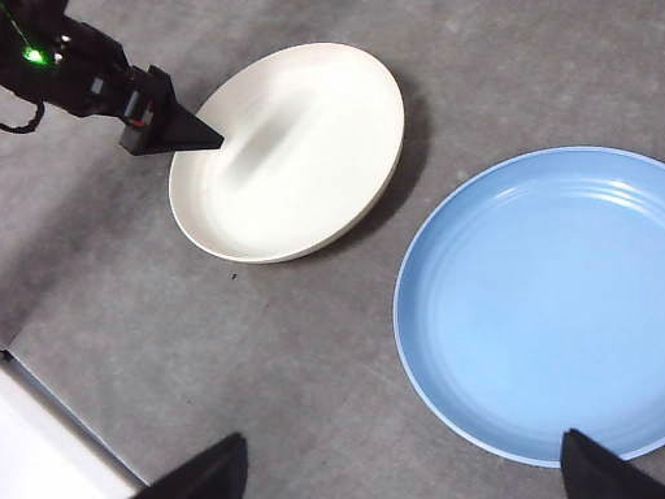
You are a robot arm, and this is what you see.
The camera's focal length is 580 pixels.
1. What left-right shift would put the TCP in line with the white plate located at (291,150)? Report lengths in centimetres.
left: 9.2
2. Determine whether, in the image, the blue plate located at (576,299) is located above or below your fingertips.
above
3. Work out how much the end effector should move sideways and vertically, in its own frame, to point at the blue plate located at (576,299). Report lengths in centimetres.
right: 10.4, down: 5.0
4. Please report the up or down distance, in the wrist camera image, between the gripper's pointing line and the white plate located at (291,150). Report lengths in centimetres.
up: 2.1
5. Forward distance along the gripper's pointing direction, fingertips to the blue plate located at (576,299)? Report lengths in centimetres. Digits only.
22.9
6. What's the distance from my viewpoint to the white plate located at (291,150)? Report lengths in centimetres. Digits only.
47.8
